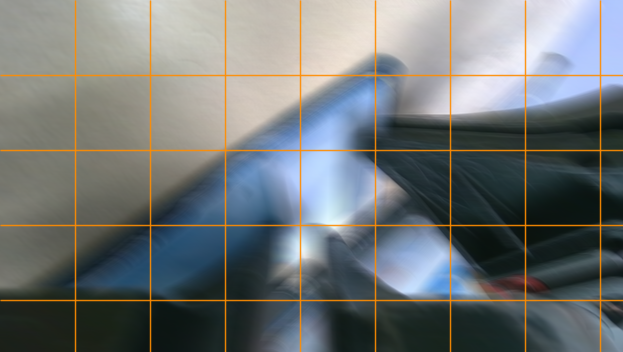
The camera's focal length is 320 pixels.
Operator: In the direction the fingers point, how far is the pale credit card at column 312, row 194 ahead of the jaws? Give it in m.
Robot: 0.011m
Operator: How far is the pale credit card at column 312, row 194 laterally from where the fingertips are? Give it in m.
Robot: 0.006m right
